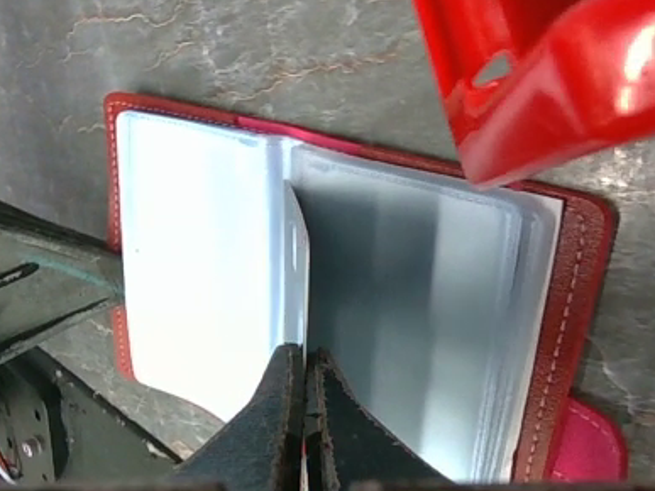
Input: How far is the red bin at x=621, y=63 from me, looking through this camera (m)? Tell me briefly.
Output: It's 0.045 meters away.
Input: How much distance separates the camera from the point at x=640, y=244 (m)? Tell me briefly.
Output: The depth is 0.123 meters.
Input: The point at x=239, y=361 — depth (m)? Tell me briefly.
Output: It's about 0.198 meters away.
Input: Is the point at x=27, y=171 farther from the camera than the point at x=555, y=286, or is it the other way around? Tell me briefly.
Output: That would be the point at x=27, y=171.
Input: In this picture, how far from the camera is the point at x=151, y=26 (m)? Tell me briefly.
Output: Depth: 0.206 meters.
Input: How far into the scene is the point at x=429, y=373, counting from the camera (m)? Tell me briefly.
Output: Roughly 0.153 meters from the viewpoint.
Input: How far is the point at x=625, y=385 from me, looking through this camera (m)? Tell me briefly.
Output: 0.130 meters.
